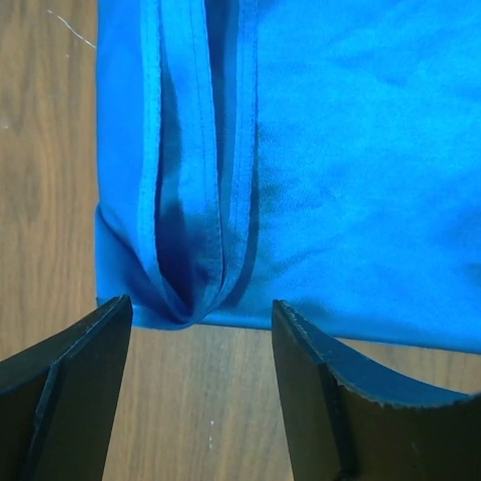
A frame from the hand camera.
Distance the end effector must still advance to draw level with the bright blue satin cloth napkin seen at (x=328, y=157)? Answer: The forward offset of the bright blue satin cloth napkin from the gripper's fingertips along the tool axis is 5.9 centimeters.
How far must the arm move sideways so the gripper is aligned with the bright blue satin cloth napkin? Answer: I need to move sideways to line up with the bright blue satin cloth napkin, and the move is 5.5 centimeters right.
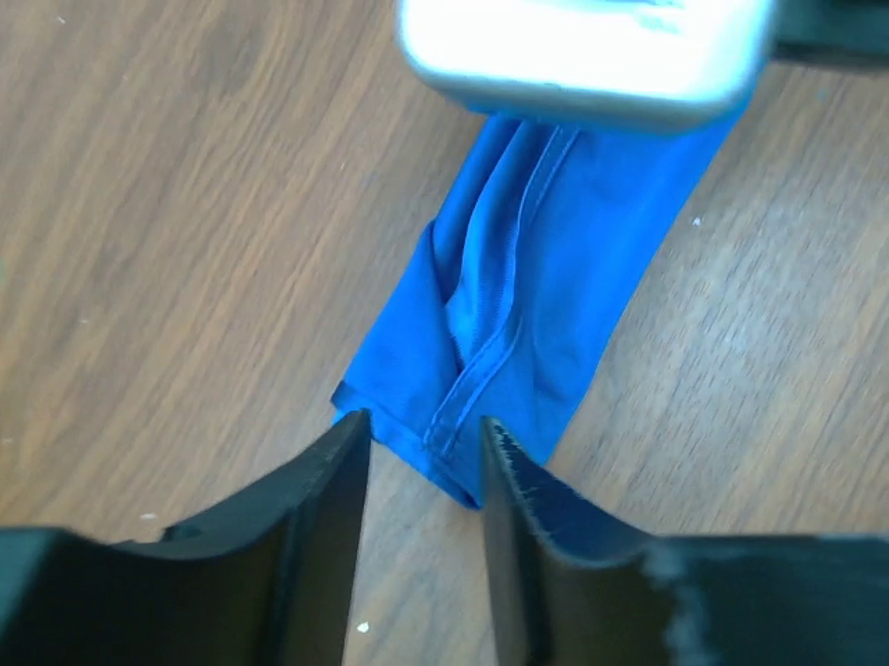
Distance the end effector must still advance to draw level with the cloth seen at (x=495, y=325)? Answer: The forward offset of the cloth from the gripper's fingertips along the tool axis is 4.8 centimeters.
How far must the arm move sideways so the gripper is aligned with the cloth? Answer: I need to move sideways to line up with the cloth, and the move is 2.3 centimeters right.
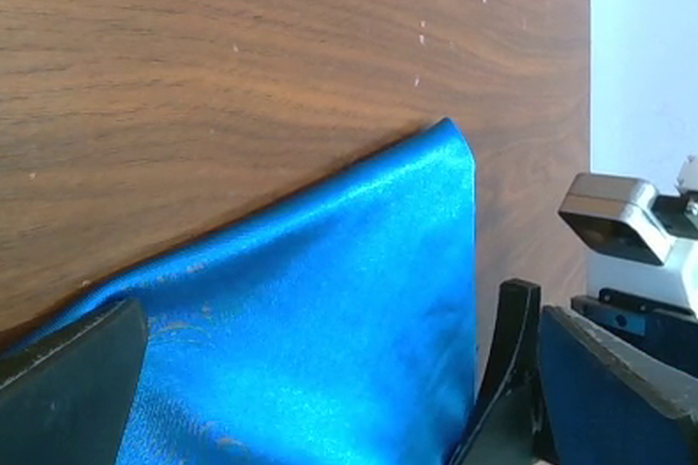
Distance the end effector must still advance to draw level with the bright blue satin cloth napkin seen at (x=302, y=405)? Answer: The forward offset of the bright blue satin cloth napkin from the gripper's fingertips along the tool axis is 1.7 centimeters.
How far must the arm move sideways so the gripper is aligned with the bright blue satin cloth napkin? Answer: I need to move sideways to line up with the bright blue satin cloth napkin, and the move is 1.4 centimeters left.
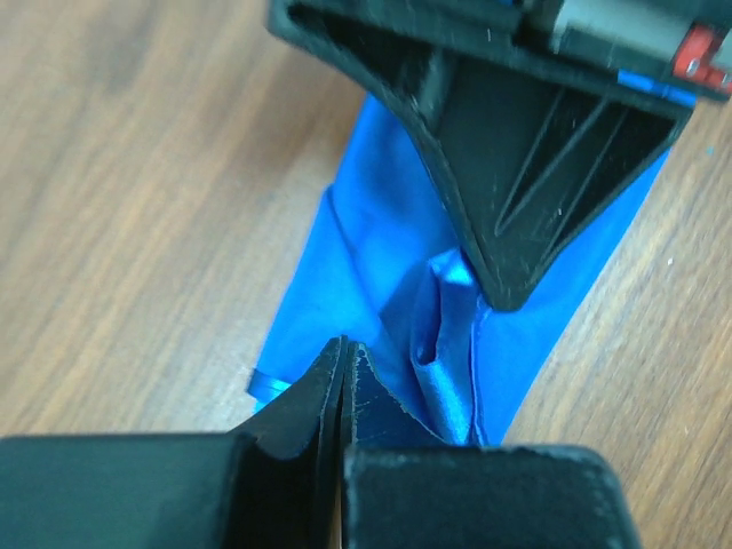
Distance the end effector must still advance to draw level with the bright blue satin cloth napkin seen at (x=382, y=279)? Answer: The forward offset of the bright blue satin cloth napkin from the gripper's fingertips along the tool axis is 3.0 centimeters.
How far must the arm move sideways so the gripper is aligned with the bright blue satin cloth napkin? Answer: I need to move sideways to line up with the bright blue satin cloth napkin, and the move is 1.2 centimeters right.
